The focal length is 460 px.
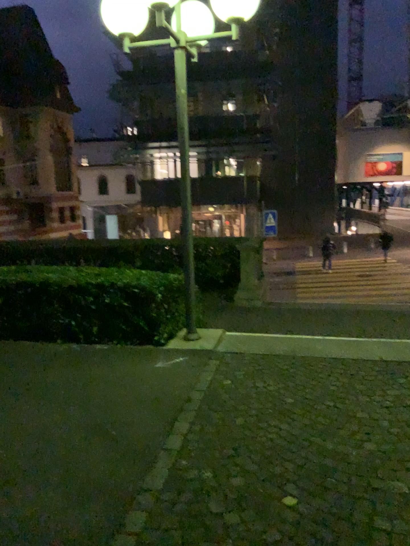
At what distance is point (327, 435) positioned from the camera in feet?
10.2

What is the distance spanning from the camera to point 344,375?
4.16 metres

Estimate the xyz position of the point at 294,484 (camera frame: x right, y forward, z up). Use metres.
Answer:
(0.51, 2.58, -1.23)

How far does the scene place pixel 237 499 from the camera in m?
2.46

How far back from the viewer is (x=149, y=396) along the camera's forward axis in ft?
12.5

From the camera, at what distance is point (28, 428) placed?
3.33 metres

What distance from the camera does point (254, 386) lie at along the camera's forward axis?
3.98 meters

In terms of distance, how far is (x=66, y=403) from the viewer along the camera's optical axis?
3.76m

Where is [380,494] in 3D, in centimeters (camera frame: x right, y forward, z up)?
(95, 247, -124)

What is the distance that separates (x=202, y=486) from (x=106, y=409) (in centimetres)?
127

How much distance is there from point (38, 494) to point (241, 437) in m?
1.32

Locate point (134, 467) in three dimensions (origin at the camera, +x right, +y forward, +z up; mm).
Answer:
(-424, 2777, -1221)

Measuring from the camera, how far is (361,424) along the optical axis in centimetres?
326

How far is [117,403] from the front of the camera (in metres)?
3.70

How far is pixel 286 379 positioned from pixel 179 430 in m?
1.29
